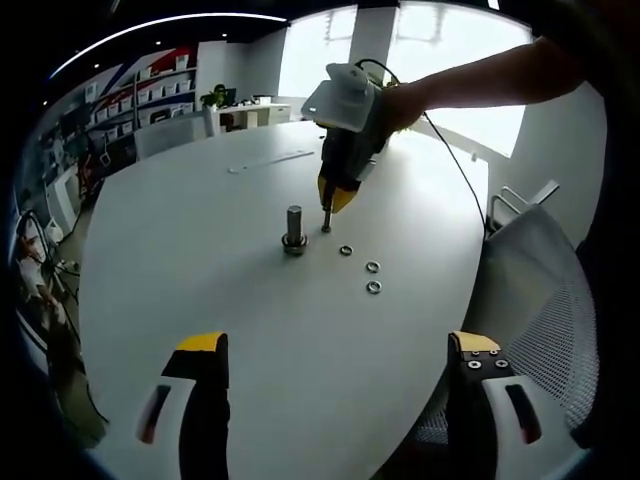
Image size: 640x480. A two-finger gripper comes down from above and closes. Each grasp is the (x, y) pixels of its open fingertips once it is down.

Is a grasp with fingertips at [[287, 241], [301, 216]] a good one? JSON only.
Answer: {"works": true}

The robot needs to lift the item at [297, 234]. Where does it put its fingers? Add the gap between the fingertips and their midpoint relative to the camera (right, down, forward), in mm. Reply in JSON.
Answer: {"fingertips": [[276, 229], [311, 228]], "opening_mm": 46, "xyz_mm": [-50, -21, 276]}

